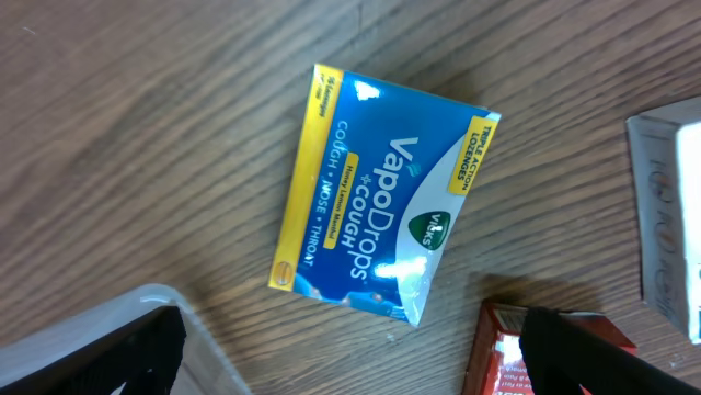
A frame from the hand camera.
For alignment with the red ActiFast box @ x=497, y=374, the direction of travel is right.
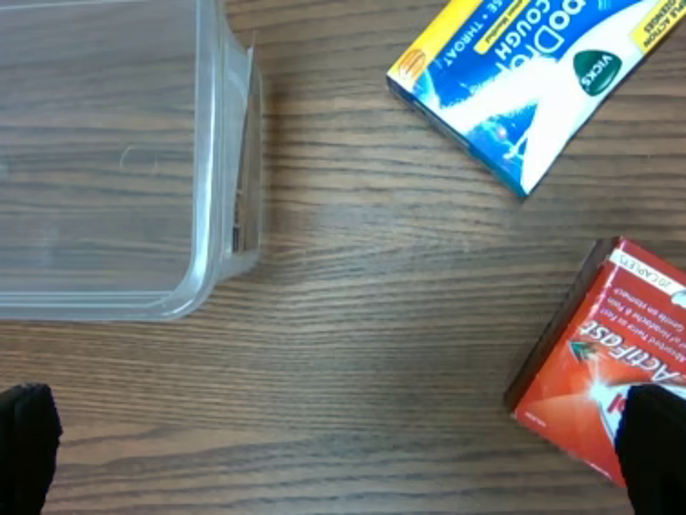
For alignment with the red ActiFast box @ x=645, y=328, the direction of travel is right.
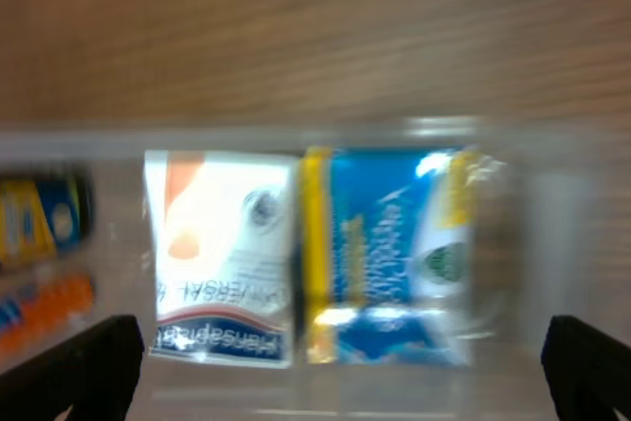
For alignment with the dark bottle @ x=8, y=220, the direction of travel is left.
